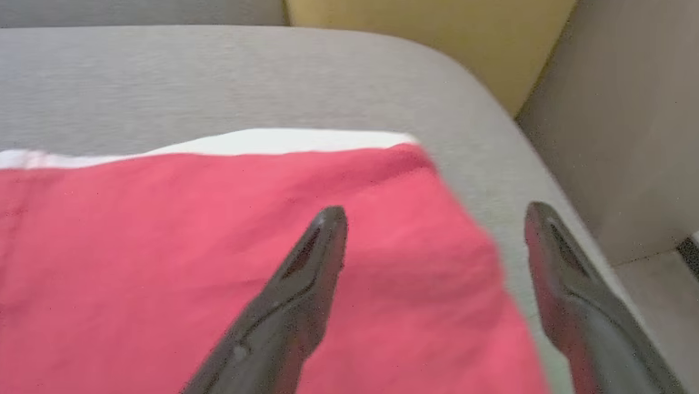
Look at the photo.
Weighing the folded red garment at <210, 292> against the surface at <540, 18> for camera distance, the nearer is the folded red garment at <210, 292>.
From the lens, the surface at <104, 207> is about 19 centimetres away.
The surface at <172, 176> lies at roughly 20 centimetres from the camera.
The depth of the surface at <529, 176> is 26 centimetres.
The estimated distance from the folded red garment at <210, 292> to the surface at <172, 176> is 5 centimetres.
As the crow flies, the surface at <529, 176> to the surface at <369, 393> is 17 centimetres.
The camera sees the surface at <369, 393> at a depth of 16 centimetres.
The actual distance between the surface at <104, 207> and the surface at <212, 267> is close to 5 centimetres.
